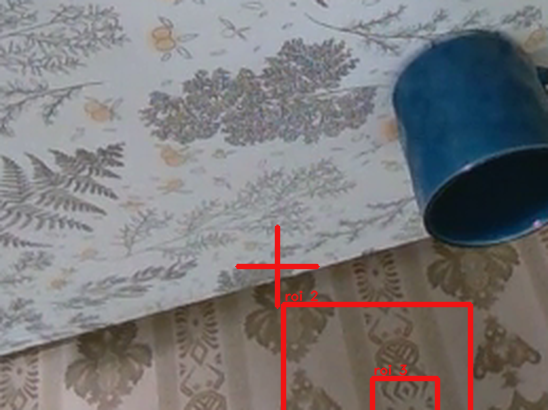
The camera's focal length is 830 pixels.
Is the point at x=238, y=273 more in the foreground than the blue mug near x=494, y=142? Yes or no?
no
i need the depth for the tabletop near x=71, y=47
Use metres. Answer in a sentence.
The tabletop near x=71, y=47 sits about 0.40 meters away.
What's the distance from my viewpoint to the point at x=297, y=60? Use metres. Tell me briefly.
0.43 meters, roughly.
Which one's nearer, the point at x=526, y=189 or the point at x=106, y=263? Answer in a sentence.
It looks like the point at x=526, y=189 is nearer.
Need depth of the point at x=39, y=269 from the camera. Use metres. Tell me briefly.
Roughly 0.57 meters from the viewpoint.
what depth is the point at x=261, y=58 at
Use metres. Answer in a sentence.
The point at x=261, y=58 sits about 0.43 meters away.
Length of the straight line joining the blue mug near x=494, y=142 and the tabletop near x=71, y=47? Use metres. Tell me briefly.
Close to 0.21 meters.
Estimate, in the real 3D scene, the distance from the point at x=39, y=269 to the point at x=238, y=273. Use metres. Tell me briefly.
approx 0.14 meters
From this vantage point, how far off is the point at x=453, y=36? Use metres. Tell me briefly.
0.44 meters from the camera.
